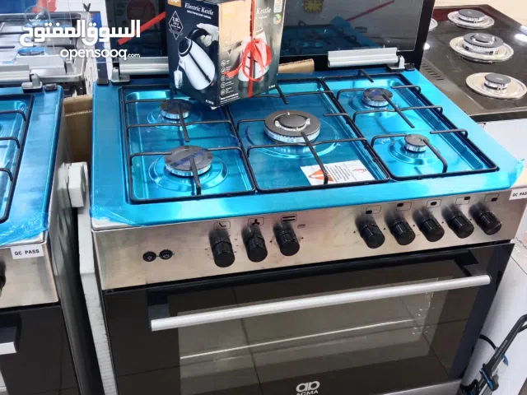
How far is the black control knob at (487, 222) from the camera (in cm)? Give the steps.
Opposite edges: (479, 211), (496, 232)
Physical size ≈ 5.7 cm
Size in pixels = √((496 − 479)² + (232 − 211)²) = 27 px
Focal length ≈ 550 px
Distance = focal length × physical size / size in pixels = 550 × 5.7 / 27 = 116.1 cm
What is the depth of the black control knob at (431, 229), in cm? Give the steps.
Opposite edges: (423, 218), (439, 239)
Physical size ≈ 5.3 cm
Size in pixels = √((439 − 423)² + (239 − 218)²) = 26 px
Distance = focal length × physical size / size in pixels = 550 × 5.3 / 26 = 112.1 cm
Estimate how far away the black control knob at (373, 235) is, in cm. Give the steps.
Opposite edges: (363, 223), (379, 246)
Physical size ≈ 5.6 cm
Size in pixels = √((379 − 363)² + (246 − 223)²) = 28 px
Distance = focal length × physical size / size in pixels = 550 × 5.6 / 28 = 110.0 cm
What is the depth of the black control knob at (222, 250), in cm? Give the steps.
Opposite edges: (217, 229), (225, 267)
Physical size ≈ 7.2 cm
Size in pixels = √((225 − 217)² + (267 − 229)²) = 39 px
Distance = focal length × physical size / size in pixels = 550 × 7.2 / 39 = 101.5 cm
